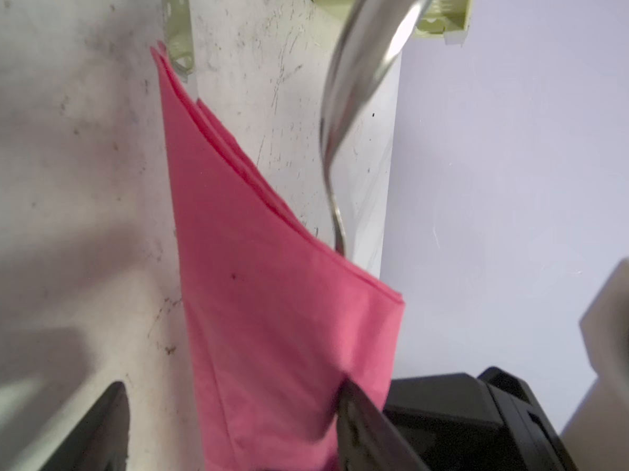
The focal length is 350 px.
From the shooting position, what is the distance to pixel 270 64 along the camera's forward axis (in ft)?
0.565

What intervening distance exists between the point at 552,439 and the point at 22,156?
18.7cm

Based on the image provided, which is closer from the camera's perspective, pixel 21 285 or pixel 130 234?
pixel 21 285

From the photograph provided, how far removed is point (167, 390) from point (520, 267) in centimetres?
66.7

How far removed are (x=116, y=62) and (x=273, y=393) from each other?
0.097 m

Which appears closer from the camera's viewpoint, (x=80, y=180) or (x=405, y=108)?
(x=80, y=180)

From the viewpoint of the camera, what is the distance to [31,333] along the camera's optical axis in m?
0.076

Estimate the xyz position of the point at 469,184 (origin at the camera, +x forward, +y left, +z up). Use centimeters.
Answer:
(67.2, -25.1, 8.5)

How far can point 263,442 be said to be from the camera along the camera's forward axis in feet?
0.355

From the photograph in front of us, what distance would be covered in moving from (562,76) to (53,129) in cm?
70.7

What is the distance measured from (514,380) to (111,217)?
16.7 centimetres

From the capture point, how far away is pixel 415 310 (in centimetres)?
74.7

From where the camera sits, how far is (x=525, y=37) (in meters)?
0.606

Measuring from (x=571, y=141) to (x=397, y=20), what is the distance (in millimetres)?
663

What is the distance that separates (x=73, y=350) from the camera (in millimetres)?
88

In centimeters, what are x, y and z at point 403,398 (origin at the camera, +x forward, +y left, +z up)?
(14.2, -2.9, -5.4)

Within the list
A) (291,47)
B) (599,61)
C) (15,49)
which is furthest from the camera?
(599,61)

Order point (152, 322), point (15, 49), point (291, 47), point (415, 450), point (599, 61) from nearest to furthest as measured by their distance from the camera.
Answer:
point (15, 49) < point (152, 322) < point (415, 450) < point (291, 47) < point (599, 61)

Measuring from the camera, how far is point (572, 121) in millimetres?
613

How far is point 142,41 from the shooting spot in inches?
3.68

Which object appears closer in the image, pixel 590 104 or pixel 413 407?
pixel 413 407

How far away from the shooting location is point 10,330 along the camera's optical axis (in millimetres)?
71

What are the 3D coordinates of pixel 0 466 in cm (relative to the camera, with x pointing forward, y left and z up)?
(7.4, 7.3, -5.1)
